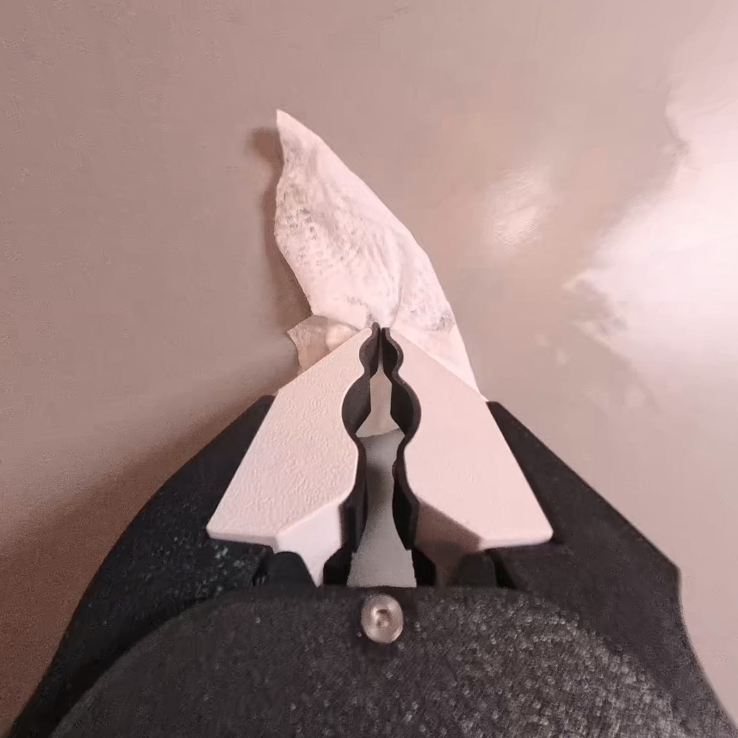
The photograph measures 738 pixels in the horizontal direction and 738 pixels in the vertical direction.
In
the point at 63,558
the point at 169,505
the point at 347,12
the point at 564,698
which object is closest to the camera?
the point at 564,698

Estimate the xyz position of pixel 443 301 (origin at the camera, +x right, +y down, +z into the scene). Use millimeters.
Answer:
(31, -28, 147)

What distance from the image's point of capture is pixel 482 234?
5.91 inches

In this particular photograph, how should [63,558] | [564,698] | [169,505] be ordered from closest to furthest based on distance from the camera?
[564,698]
[169,505]
[63,558]

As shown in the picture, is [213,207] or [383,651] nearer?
[383,651]

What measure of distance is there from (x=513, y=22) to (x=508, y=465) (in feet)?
0.586

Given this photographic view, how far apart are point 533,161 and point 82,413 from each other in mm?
222

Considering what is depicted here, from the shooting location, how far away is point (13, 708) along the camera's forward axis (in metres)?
0.175

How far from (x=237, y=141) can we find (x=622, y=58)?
16.2 centimetres

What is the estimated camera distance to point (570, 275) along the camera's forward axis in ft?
0.486

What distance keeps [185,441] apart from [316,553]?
11.6cm

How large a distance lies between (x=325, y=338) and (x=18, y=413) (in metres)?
0.141

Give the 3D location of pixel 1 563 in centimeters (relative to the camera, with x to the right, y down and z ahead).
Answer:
(-16.4, 8.7, 17.2)

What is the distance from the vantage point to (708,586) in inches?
5.92

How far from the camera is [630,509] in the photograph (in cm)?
15.1

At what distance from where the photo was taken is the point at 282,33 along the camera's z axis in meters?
0.151

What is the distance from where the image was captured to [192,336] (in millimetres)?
161

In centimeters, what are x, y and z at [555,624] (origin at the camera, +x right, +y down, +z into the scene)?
(2.5, 3.4, 4.8)

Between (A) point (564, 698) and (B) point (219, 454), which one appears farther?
(B) point (219, 454)

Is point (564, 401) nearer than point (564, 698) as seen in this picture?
No

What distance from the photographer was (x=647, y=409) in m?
0.149

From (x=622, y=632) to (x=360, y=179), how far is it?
0.160m

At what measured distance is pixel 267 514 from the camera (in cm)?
6.8
